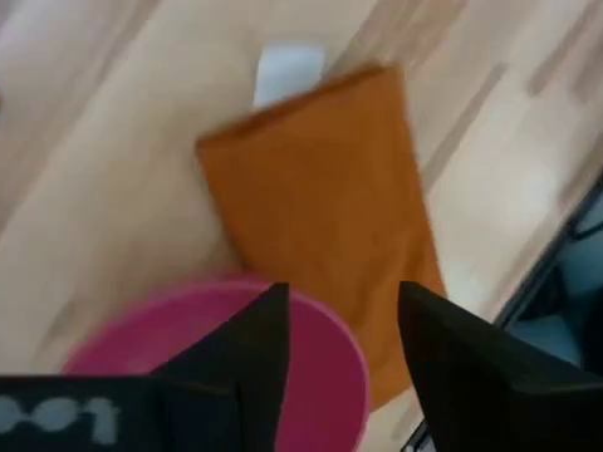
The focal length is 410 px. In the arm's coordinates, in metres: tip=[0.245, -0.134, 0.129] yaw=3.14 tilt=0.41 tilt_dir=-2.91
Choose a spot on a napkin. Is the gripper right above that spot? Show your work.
Napkin: pixel (322, 202)
Going straight down, the gripper lands at: (240, 211)
Gap right in the image ≈ 0.047 m
Gap up in the image ≈ 0.002 m
Image right, in the arm's axes = (cos(yaw), sin(yaw)) = (cos(3.14), sin(3.14)) = (-1.000, 0.002)
Image up, in the arm's axes = (-sin(yaw), cos(yaw)) = (-0.002, -1.000)
Move = gap right × image right + gap up × image up = 0.047 × (-1.000, 0.002) + 0.002 × (-0.002, -1.000) = (-0.047, -0.002) m
Goal = tip + move = (0.245, -0.134) + (-0.047, -0.002) = (0.198, -0.136) m
Length of the move = √((-0.047)² + (-0.002)²) = 0.047 m
Lined up (within 0.02 m)? 0.047 ≥ 0.02, so no
